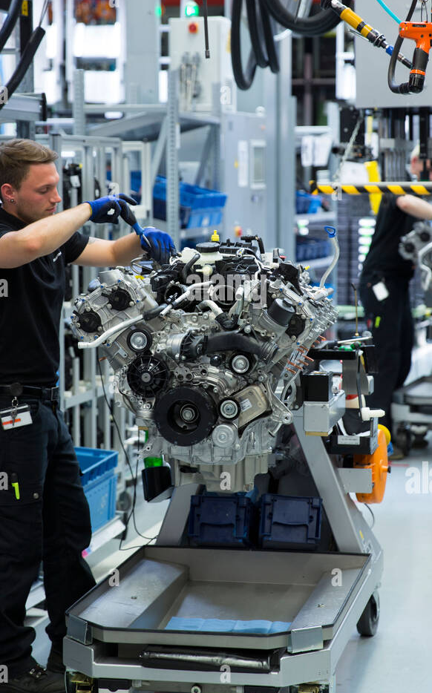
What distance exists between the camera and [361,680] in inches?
133

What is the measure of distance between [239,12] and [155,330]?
3.27 meters

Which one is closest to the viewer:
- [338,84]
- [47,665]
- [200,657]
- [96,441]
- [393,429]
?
[200,657]

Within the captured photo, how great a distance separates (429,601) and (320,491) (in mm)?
869

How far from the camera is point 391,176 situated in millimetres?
5609

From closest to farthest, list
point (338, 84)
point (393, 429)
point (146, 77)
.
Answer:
point (393, 429) → point (146, 77) → point (338, 84)

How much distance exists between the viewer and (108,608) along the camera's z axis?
10.5 ft

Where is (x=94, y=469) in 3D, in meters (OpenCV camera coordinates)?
(-0.51, 0.52, 4.45)

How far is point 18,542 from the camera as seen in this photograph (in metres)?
3.20

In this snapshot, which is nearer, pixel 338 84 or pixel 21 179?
pixel 21 179

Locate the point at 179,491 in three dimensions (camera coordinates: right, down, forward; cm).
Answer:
(-13, 51, 371)

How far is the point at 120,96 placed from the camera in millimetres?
13858

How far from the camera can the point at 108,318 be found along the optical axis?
3.03 m

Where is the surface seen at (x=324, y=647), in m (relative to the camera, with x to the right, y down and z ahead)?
(0.30, 0.83, 2.91)

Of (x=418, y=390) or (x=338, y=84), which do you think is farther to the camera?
(x=338, y=84)

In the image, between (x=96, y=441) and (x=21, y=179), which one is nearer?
(x=21, y=179)

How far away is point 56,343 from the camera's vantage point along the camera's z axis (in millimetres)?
3334

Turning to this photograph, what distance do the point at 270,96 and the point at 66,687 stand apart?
596cm

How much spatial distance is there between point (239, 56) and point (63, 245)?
2933 mm

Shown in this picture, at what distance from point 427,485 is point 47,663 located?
2950mm

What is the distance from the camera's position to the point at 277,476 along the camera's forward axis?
153 inches

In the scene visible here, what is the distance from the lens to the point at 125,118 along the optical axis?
6.14 m

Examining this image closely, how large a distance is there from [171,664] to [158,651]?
0.07 m
